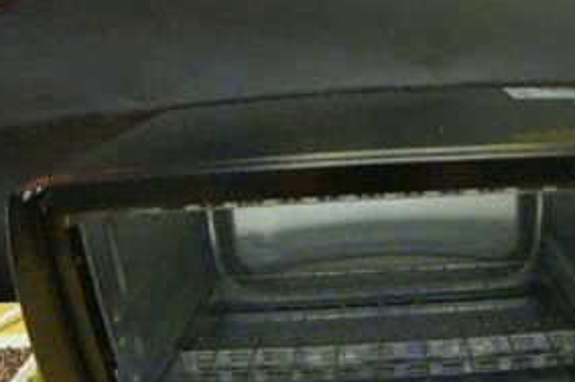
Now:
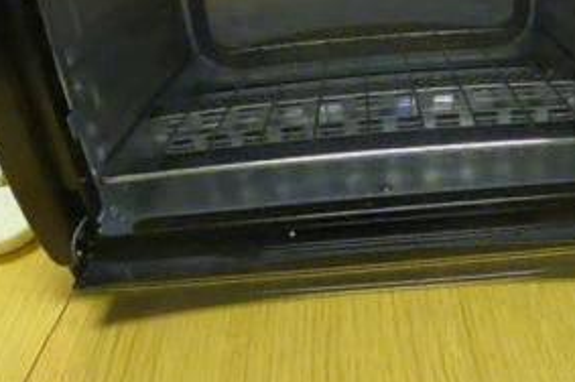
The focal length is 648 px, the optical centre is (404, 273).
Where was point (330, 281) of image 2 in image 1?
out of view
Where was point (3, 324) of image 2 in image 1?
out of view
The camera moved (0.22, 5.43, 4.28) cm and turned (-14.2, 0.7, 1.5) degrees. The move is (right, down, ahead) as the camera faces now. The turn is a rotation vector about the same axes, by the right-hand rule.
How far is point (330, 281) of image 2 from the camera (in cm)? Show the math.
Match in image 1: out of view, so can't triangulate
Estimated depth ≈ 27.9 cm
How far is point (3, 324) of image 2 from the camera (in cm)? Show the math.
Match in image 1: out of view, so can't triangulate
Estimated depth ≈ 26.6 cm
